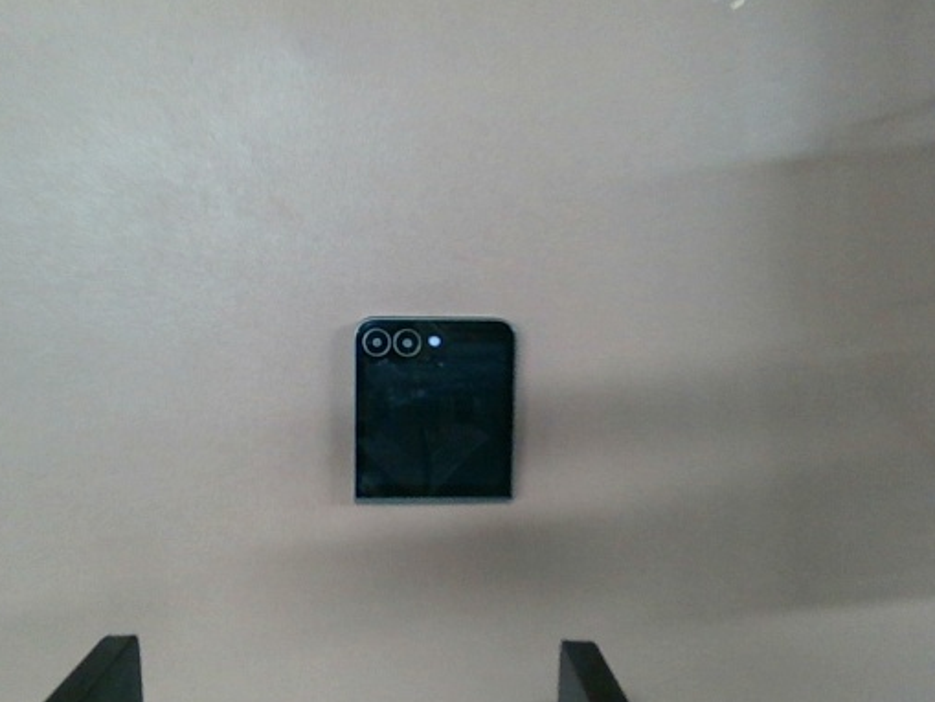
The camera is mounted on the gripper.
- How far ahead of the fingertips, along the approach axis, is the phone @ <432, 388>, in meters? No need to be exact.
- Still 0.16m.
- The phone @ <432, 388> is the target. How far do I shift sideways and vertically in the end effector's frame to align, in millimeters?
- The gripper should go 25mm right and 47mm up.
